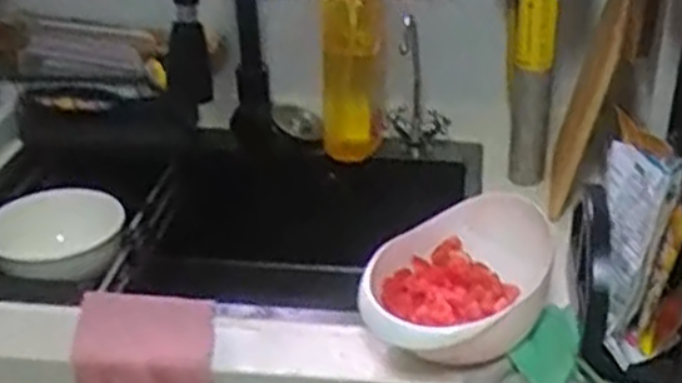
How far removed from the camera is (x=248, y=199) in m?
1.287

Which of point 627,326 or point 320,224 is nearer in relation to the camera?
point 627,326

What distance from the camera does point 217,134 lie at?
1.285m

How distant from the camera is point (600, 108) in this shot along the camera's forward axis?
1.073 meters

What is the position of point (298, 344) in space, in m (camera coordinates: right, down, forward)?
(-0.043, 0.155, 0.956)

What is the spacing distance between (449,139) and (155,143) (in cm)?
40.2

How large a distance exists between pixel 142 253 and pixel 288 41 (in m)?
0.367

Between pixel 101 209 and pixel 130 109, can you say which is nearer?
pixel 101 209

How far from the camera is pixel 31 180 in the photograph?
127.8 cm

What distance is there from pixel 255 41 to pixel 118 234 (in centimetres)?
34.9

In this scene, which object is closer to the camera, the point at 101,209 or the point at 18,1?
the point at 101,209

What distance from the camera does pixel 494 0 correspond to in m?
1.273

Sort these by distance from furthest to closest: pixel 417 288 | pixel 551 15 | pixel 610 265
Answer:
pixel 551 15 > pixel 417 288 > pixel 610 265

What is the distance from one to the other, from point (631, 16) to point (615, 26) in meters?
0.052

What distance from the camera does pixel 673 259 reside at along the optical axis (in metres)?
0.831

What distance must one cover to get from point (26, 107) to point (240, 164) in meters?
0.281

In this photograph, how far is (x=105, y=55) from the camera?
47.83 inches

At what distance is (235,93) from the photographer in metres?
1.314

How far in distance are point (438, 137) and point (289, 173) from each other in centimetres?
21.5

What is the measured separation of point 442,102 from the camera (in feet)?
4.288

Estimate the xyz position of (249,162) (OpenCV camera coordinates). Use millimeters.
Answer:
(-125, -40, 1302)

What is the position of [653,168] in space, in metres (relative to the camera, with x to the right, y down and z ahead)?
(0.287, -0.021, 0.848)

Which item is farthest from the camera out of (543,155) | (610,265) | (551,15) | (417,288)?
(543,155)
